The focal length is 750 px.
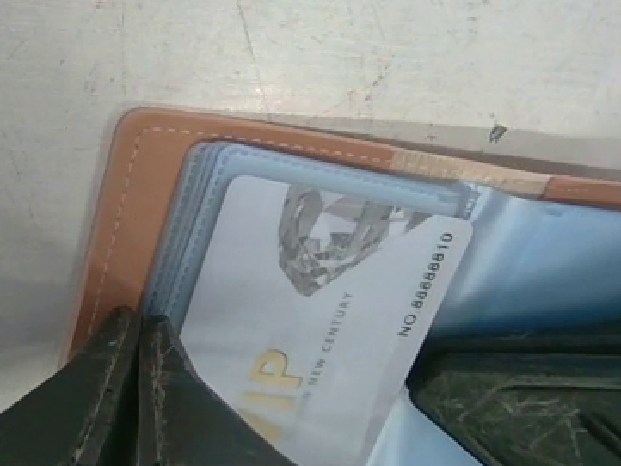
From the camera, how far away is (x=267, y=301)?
0.154m

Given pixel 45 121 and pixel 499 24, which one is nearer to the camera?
pixel 45 121

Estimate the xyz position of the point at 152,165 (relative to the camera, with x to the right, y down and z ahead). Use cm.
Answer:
(-2.9, -1.2, 13.3)

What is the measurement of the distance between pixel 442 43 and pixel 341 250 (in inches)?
1.89

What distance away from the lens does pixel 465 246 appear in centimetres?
16.8

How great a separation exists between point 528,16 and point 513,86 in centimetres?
1.6

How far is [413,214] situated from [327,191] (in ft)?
0.068

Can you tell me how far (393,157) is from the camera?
16.0 cm

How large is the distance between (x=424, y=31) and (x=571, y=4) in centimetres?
4.1

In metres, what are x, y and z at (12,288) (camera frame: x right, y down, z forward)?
(-0.056, 0.010, 0.132)

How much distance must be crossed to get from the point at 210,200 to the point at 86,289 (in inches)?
1.17

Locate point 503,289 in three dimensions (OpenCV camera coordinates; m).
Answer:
(0.043, 0.013, 0.184)

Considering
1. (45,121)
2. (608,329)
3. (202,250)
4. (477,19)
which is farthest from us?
(608,329)

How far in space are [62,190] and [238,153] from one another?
0.108ft

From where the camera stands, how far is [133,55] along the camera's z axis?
12.4 centimetres

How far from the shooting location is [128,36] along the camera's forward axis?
12.1cm

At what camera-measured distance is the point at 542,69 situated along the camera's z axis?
0.184m

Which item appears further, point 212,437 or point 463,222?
point 463,222

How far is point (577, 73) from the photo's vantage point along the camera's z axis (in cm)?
19.2

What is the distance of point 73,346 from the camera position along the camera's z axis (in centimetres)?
14.6

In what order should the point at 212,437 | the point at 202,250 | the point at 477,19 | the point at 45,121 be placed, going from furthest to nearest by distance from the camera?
the point at 477,19, the point at 202,250, the point at 45,121, the point at 212,437

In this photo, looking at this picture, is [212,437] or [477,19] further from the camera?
[477,19]

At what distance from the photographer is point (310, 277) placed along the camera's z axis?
6.11 inches
